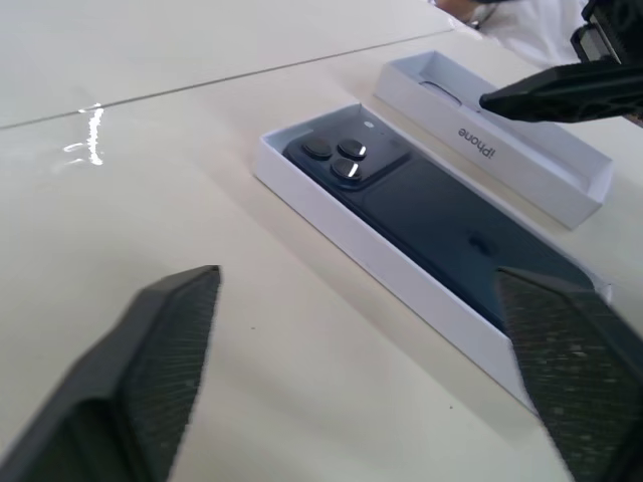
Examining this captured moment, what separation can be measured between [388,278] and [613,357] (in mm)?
113

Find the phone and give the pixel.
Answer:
(441, 216)

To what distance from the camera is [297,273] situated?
17.1 cm

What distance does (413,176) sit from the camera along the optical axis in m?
0.204

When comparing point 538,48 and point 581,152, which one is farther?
point 538,48

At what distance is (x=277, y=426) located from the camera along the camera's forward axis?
122 millimetres

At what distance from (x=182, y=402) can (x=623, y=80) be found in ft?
0.731

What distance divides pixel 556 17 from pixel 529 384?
1103mm

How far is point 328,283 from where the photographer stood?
0.565 feet

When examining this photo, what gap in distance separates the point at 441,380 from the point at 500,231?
3.30 inches

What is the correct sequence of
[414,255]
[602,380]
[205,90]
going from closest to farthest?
1. [602,380]
2. [414,255]
3. [205,90]

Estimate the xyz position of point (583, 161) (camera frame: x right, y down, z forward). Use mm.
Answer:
(219, -68, 325)

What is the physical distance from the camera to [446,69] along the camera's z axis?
1.143 ft

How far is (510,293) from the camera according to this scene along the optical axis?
0.307 feet

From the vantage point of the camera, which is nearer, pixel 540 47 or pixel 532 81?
pixel 532 81

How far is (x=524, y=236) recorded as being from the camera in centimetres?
20.3

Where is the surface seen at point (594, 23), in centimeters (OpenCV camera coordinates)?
(14.0, -11.2, 19.8)

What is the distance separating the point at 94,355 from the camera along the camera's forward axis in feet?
0.200
